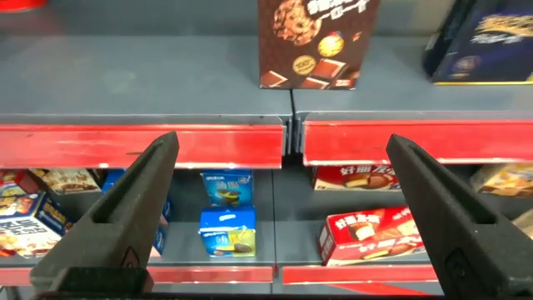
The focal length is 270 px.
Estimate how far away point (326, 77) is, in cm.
24.8
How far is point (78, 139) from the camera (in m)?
0.24
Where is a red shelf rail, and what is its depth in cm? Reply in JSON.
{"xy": [45, 146], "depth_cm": 24.3}
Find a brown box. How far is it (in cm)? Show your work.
Pixel: (315, 32)
Edge pixels: (260, 44), (367, 44)
Size in the image = 367 − 260 = 107 px
Actual size ≈ 8.8 cm
Distance = focal length × actual size ÷ size in the image = 270 × 8.8 ÷ 107 = 22.2 cm
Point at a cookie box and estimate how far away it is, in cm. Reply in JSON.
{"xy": [365, 236], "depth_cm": 49.0}
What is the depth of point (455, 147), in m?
0.25
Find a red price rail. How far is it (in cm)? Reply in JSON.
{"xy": [467, 121], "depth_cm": 23.8}
